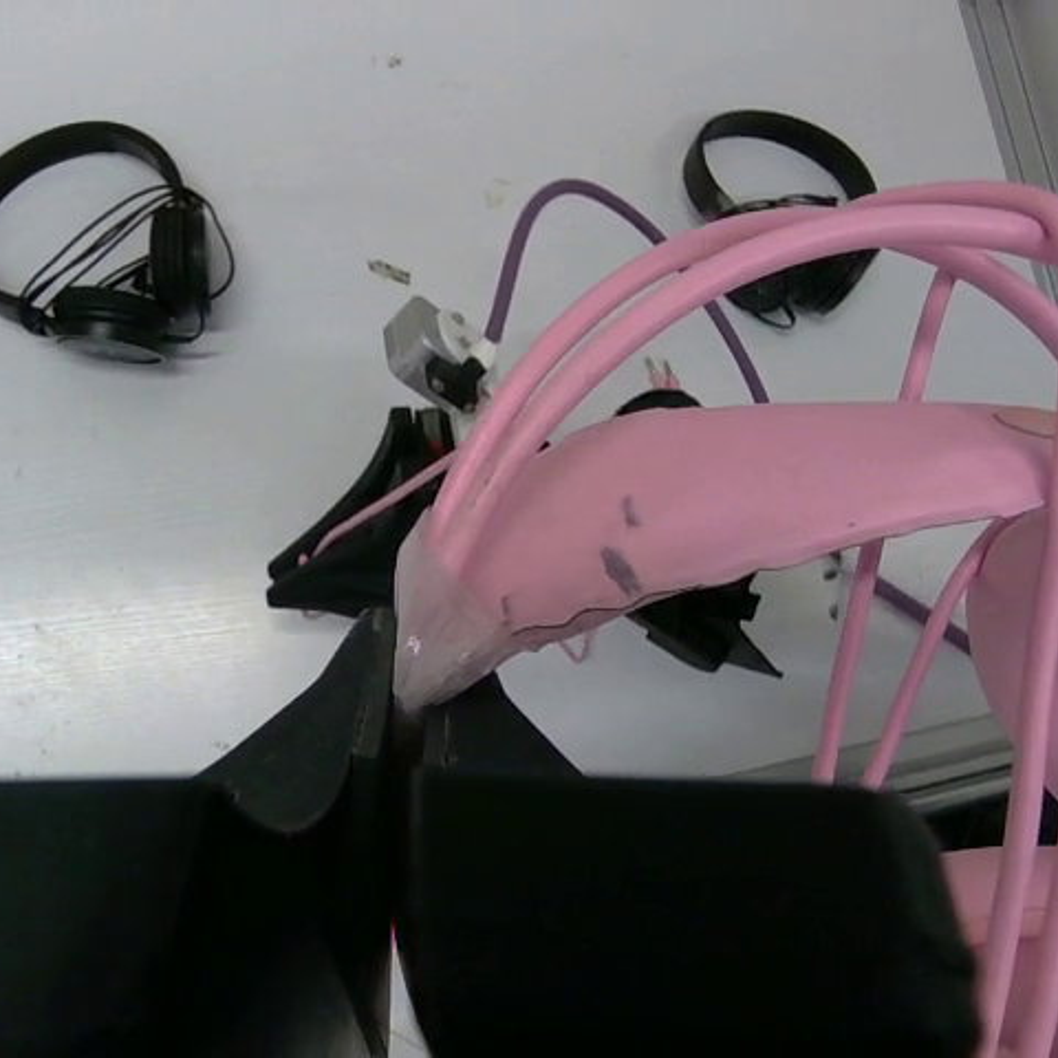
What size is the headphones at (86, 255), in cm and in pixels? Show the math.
Physical size ≈ 13.6 cm
Opposite edges: (11, 318), (182, 178)
Size in pixels = sqrt((182 - 11)^2 + (318 - 178)^2) = 221 px
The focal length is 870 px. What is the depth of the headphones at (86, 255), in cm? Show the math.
Distance = focal length * physical size / size in pixels = 870 * 13.6 / 221 = 53.5 cm
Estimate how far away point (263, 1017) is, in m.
0.056
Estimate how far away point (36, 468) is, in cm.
53.9
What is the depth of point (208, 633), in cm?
54.4
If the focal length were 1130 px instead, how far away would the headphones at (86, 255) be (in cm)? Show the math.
Distance = focal length * physical size / size in pixels = 1130 * 13.6 / 221 = 69.5 cm
